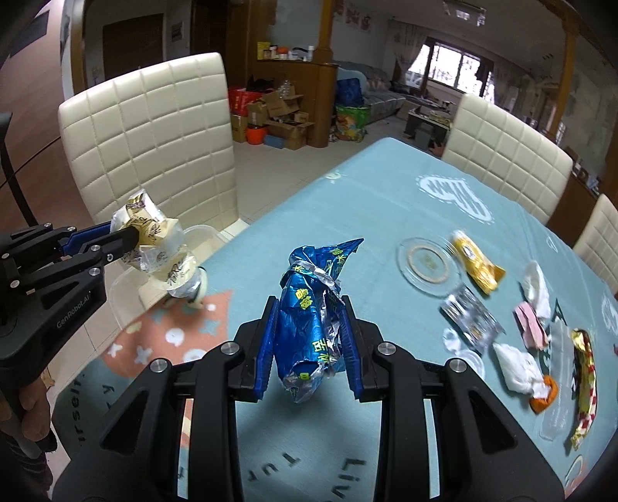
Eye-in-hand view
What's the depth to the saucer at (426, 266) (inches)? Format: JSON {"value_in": 9.6}
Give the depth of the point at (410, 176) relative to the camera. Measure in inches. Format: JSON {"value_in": 15.4}
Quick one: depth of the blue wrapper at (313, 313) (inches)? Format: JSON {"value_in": 3.6}
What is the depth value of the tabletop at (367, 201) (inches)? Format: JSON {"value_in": 12.5}
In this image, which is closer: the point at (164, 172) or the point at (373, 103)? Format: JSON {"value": "point at (164, 172)"}
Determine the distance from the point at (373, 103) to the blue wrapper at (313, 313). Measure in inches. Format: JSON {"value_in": 131.7}
